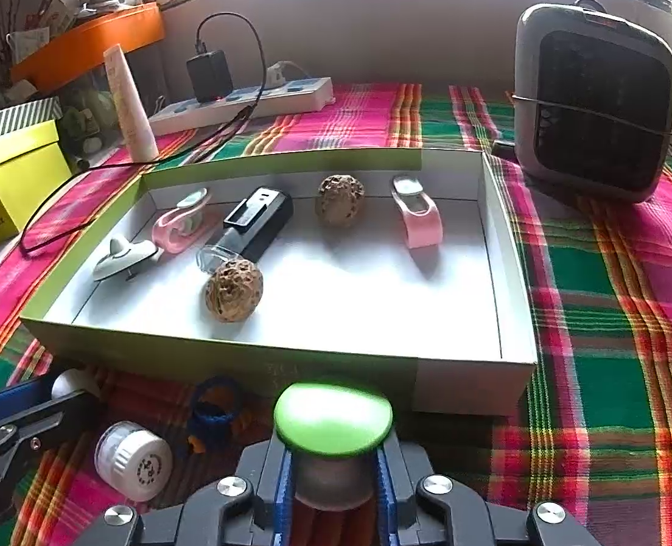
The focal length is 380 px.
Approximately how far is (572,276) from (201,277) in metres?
0.201

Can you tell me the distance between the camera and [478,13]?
41.8 centimetres

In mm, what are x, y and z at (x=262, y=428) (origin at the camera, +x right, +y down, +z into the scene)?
(-28, 58, 131)

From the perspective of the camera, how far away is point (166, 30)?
0.514 metres

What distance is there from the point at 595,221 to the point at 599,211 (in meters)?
0.015

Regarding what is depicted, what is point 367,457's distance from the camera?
9.6 centimetres

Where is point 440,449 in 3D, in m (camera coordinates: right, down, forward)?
(0.037, 0.060, 0.116)

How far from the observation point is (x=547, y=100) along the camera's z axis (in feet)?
0.635

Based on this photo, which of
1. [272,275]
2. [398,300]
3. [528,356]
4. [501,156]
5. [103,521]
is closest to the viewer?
[103,521]

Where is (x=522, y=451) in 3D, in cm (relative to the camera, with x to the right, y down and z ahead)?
(6.7, 6.1, 11.0)

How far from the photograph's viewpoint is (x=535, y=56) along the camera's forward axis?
0.183 m

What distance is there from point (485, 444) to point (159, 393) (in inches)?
5.38

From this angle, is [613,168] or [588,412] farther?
[613,168]

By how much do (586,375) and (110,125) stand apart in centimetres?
65.8

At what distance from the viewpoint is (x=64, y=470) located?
12.0 centimetres

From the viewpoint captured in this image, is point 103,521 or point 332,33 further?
point 332,33

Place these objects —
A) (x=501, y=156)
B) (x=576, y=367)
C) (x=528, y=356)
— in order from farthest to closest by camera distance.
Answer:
(x=501, y=156)
(x=576, y=367)
(x=528, y=356)

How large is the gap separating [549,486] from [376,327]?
0.318ft

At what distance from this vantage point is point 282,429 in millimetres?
96

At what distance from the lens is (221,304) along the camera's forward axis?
15.8 cm

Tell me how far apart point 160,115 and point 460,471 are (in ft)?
1.737

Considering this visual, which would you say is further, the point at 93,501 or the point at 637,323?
the point at 637,323

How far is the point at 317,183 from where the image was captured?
23.5 centimetres
